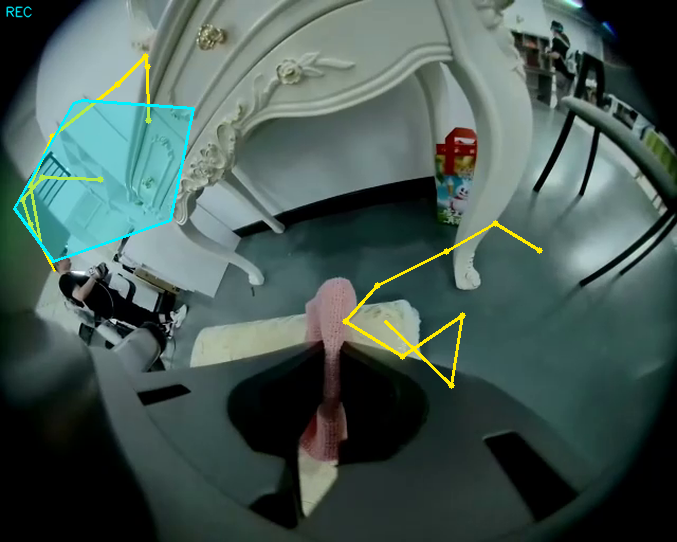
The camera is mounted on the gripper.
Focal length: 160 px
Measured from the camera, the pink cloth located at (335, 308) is 11.1 cm away.
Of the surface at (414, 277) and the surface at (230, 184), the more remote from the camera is the surface at (230, 184).
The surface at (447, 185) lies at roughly 40.0 cm from the camera.
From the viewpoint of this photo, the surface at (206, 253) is 60.8 cm away.
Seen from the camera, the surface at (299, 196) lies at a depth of 81.4 cm.
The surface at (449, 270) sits 46.7 cm from the camera.
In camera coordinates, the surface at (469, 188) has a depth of 36.4 cm.
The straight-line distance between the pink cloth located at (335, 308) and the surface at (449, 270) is 51.9 cm.
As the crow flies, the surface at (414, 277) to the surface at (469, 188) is 33.3 cm.
